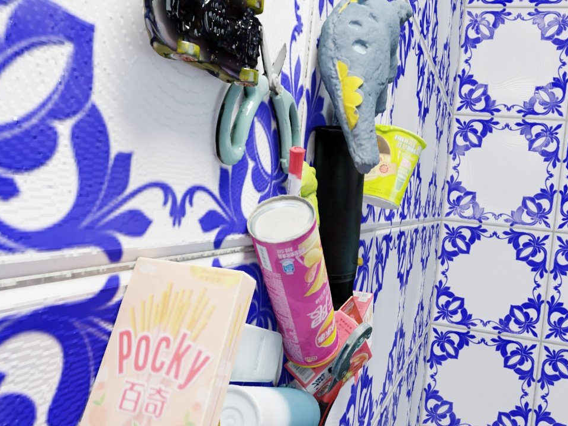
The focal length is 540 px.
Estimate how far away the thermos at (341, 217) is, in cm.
73.6
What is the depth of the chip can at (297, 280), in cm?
59.8
